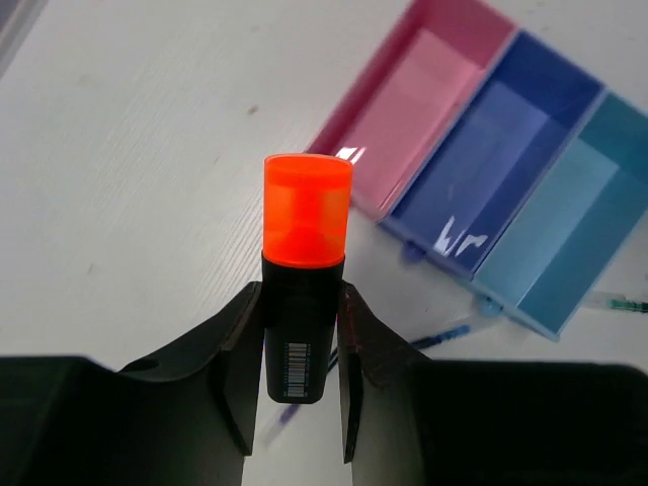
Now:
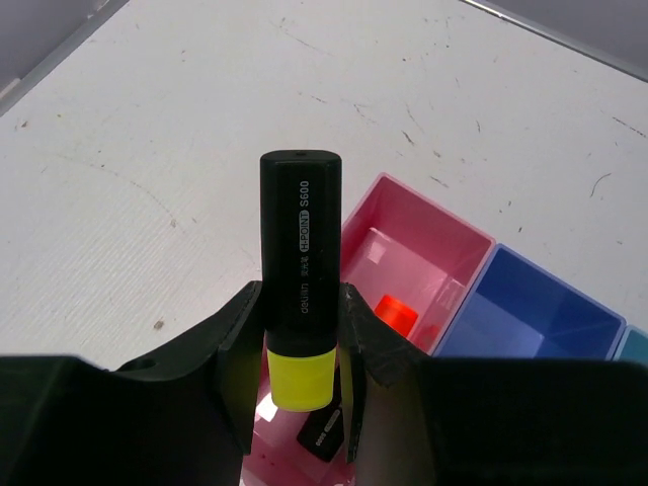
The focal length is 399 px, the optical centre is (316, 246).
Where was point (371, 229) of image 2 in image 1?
[419, 28]
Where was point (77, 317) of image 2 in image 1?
[191, 105]
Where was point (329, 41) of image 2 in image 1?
out of view
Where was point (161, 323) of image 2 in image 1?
[254, 108]
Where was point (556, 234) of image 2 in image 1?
[578, 32]
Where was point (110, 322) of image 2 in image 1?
[217, 108]
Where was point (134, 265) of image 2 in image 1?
[228, 64]
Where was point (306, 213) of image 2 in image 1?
moved
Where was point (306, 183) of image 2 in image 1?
moved
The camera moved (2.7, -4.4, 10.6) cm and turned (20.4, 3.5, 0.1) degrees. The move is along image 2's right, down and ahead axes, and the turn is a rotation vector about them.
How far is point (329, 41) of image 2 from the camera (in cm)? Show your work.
Match in image 1: out of view, so can't triangulate
Estimated depth ≈ 35.3 cm
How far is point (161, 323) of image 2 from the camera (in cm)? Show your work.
Match in image 1: (254, 108)
Lens distortion: small
Corrected for the turn = (254, 108) rotated by (-20.4, -3.5, -0.1) degrees = (233, 255)
Disparity in x = 233 - 161 = 72 px
Pixels from centre = 233 - 316 = -83 px
Depth = (focal length × move right - pixels from centre × move ahead) / disparity = (399 × 2.7 - (-83) × 10.6) / 72 = (1077.3 - (-879.8)) / 72 = 1957.1 / 72 = 27.2 cm
